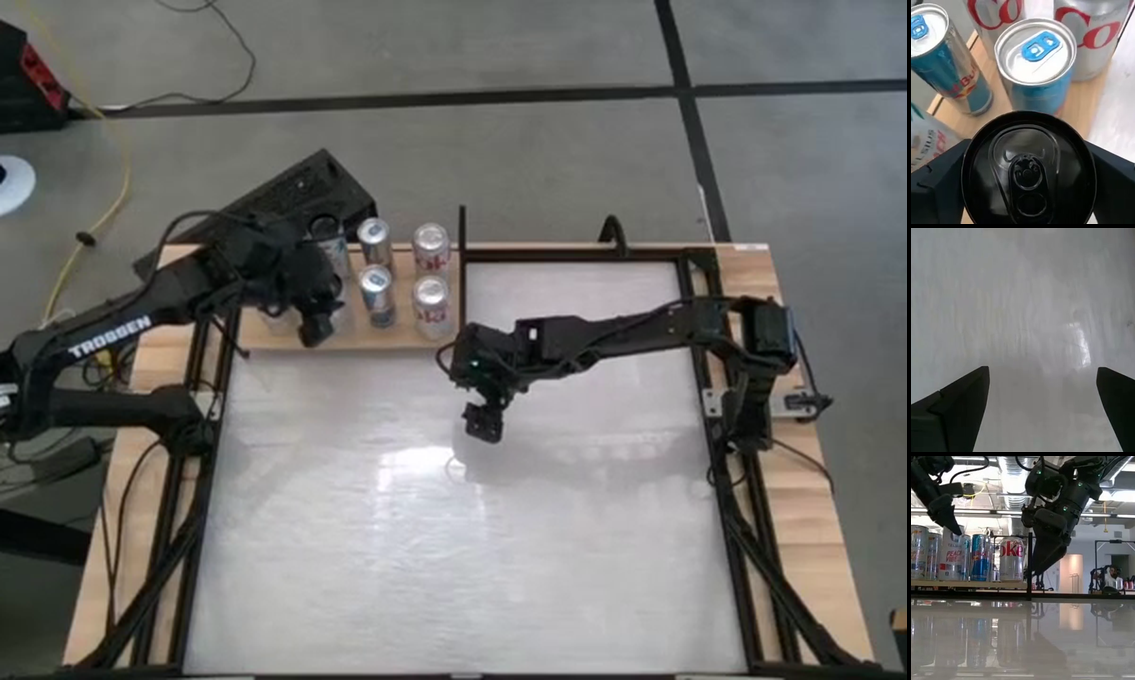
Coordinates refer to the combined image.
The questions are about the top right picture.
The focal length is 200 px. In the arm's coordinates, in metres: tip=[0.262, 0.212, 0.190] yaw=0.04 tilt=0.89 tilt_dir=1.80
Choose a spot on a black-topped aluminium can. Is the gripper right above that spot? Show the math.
Black-topped aluminium can: at (1027, 166)
Going straight down, the gripper lands at: (1024, 149)
Gap right in the picture ≈ 0.004 m
Gap up in the picture ≈ -0.016 m
Picture right, in the arm's axes = (cos(yaw), sin(yaw)) = (cos(0.04), sin(0.04)) = (0.999, 0.040)
Picture up, in the arm's axes = (-sin(yaw), cos(yaw)) = (-0.040, 0.999)
Move = gap right × picture right + gap up × picture up = 0.004 × (0.999, 0.040) + (-0.016) × (-0.040, 0.999) = (0.005, -0.016) m
Goal = tip + move = (0.262, 0.212) + (0.005, -0.016) = (0.267, 0.196) m
Distance to move = √(0.005² + (-0.016)²) = 0.017 m
Lined up (within 0.02 m)? 0.017 < 0.02, so yes
